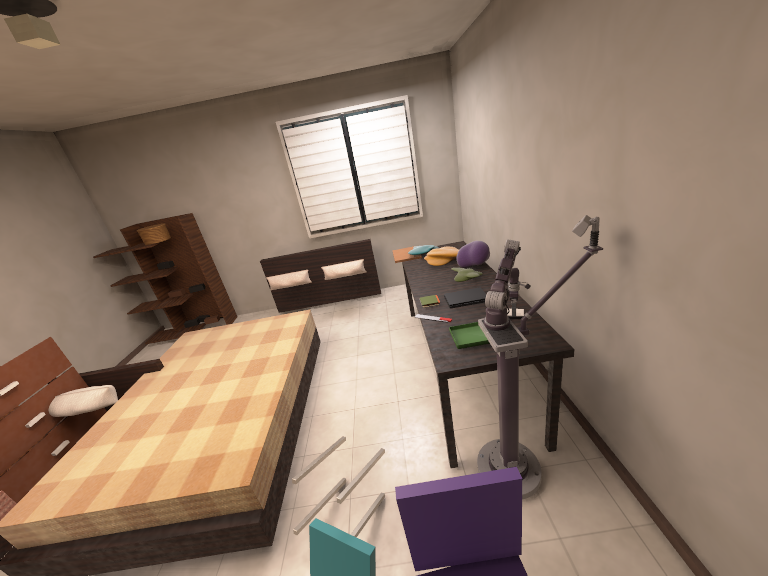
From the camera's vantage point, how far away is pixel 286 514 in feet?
6.24

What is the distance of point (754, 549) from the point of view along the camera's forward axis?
110.6 centimetres

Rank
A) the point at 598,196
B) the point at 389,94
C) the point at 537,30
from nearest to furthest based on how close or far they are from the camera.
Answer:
the point at 598,196
the point at 537,30
the point at 389,94

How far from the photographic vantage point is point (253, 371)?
251.0 centimetres

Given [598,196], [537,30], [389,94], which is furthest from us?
[389,94]

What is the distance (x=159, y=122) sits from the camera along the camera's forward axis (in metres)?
3.60

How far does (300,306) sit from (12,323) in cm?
270.7

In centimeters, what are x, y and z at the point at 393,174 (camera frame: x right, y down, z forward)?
(11.7, -139.6, 384.9)

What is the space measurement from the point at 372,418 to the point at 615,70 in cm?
248.5

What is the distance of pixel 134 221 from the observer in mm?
4043

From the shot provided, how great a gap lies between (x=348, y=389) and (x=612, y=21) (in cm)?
280.6

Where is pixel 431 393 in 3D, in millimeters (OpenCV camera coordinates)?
(391, 869, 2575)

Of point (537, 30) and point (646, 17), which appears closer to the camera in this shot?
point (646, 17)

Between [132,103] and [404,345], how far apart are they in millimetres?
3623

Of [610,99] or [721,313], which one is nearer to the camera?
[721,313]

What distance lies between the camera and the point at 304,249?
4307 millimetres

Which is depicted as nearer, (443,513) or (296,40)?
(443,513)

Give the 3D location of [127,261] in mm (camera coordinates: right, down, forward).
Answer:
(-3489, -360, 4255)

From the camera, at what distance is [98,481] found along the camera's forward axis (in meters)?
1.80

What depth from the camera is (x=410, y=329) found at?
11.452 ft

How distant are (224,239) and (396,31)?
3134 millimetres

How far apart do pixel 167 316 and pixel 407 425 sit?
12.147ft

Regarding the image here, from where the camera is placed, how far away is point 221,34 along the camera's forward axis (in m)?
1.96
